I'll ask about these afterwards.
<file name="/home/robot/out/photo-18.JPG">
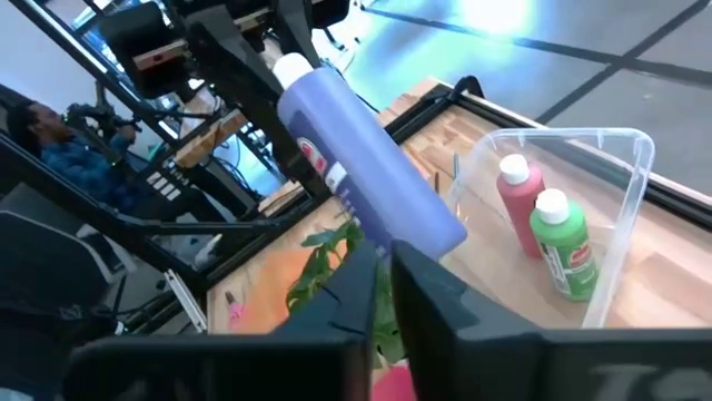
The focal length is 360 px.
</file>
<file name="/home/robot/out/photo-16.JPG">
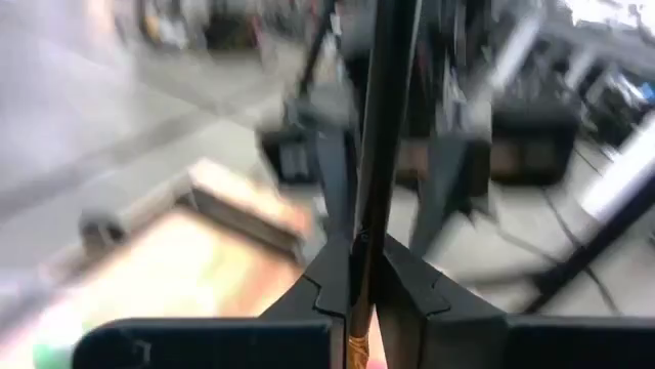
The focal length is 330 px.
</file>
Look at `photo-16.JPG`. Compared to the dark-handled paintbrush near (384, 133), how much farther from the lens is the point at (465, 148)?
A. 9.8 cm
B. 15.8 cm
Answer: A.
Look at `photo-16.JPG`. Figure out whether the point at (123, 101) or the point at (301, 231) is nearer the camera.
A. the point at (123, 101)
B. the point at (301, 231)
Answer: B.
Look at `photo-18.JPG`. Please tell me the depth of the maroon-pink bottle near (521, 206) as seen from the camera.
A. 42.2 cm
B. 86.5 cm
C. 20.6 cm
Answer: A.
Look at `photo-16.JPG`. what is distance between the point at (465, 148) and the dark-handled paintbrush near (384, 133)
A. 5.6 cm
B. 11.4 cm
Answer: B.
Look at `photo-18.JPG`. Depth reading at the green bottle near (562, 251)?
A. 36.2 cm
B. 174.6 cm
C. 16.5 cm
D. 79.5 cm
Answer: A.
